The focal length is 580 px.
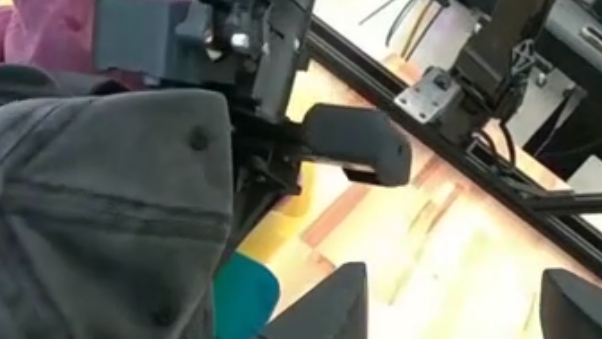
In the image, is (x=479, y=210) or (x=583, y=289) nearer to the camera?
(x=583, y=289)

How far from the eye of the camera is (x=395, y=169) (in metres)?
0.279

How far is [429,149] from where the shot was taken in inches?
27.51

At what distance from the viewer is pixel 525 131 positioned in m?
0.985

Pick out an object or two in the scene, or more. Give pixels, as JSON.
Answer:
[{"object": "dark grey hat", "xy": [11, 257]}]

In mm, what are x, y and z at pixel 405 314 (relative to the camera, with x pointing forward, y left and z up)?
(477, -88, -122)

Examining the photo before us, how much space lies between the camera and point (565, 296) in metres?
0.086

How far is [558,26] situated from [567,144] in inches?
8.12

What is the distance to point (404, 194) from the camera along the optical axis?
605 mm

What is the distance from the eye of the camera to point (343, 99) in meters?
0.699

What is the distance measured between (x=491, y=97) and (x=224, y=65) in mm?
435

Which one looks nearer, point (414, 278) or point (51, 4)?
point (51, 4)

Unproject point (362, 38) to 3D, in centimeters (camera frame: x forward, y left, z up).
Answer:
(84.5, -9.2, 18.9)

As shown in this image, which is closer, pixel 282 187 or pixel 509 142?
pixel 282 187

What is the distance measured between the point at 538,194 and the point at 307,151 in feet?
1.574

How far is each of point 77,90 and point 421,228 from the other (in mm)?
372

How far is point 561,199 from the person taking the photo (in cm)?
66.2

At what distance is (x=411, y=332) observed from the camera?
0.464 meters
